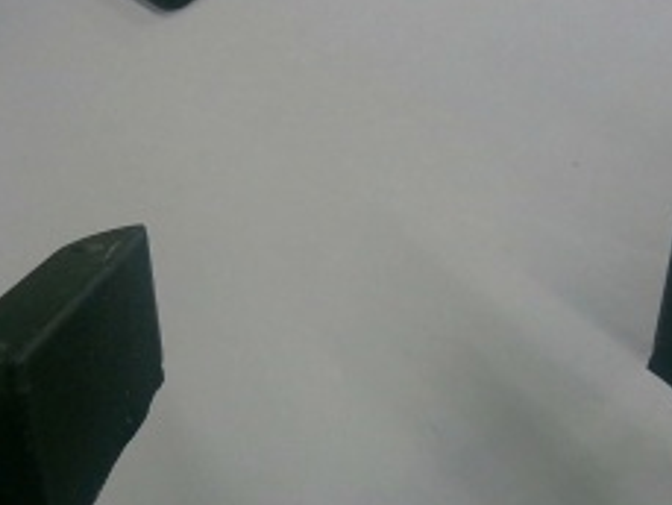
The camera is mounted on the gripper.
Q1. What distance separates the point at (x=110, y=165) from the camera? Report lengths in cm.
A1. 24 centimetres

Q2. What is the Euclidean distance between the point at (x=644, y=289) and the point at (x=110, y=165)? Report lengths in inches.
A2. 7 inches

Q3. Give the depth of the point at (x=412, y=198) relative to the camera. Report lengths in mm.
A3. 193 millimetres

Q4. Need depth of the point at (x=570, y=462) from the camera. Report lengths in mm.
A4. 140 millimetres

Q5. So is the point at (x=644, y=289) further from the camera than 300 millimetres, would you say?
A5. no

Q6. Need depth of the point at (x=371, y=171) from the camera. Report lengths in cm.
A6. 20 centimetres

